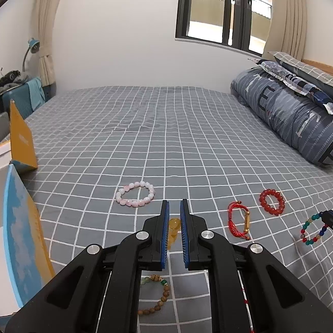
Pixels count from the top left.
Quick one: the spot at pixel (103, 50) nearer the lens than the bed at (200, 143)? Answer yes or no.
No.
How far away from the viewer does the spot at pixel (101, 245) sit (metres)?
0.209
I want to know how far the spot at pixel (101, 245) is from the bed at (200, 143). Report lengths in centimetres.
43.3
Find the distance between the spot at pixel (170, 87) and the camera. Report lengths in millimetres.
1024
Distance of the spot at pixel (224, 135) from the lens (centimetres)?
59.5
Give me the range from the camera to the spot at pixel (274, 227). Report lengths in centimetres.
24.1
